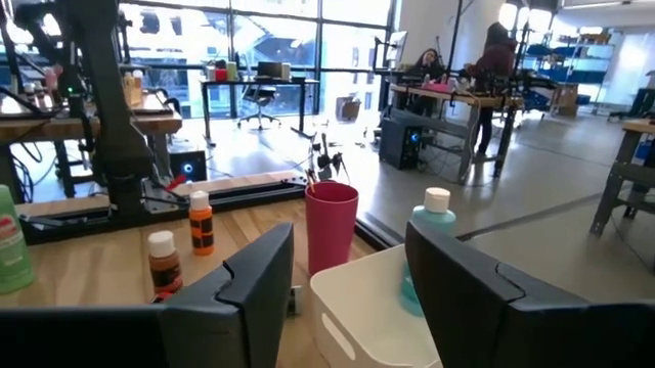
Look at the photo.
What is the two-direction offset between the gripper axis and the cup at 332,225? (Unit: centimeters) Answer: 0.2 left, then 16.0 down
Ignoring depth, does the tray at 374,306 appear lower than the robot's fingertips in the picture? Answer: yes
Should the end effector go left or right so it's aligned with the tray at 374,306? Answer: right
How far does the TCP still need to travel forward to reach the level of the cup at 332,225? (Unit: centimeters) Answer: 30.7
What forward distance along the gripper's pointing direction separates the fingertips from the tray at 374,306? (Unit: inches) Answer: 9.7
